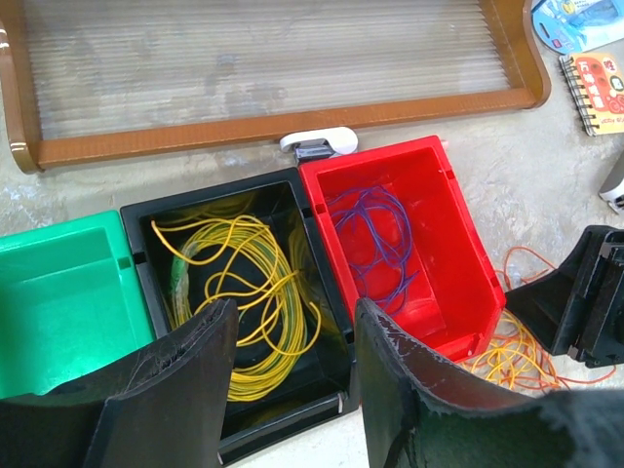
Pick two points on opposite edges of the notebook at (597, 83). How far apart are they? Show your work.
True span ≈ 10.2 cm
Opposite edges: (586, 53), (616, 131)
Span in pixels = √((616 - 586)² + (131 - 53)²) = 84 px
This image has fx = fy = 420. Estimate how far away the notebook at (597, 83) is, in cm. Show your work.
Distance = focal length × true span / span in pixels = 420 × 10.2 / 84 = 51.0 cm
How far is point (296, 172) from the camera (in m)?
0.295
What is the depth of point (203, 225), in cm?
32.1
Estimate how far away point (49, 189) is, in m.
0.326
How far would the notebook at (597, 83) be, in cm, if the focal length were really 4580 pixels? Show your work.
Distance = focal length × true span / span in pixels = 4580 × 10.2 / 84 = 556.1 cm
